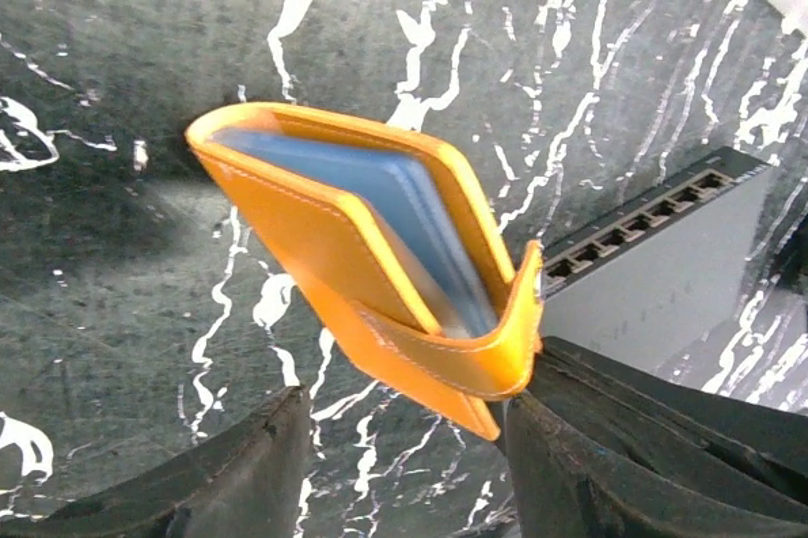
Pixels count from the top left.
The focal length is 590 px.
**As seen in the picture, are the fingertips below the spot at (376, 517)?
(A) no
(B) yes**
A

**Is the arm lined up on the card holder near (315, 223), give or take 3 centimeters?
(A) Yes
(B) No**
B

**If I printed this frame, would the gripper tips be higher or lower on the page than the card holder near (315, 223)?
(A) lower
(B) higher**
A

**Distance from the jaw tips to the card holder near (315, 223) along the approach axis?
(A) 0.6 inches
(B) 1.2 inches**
A

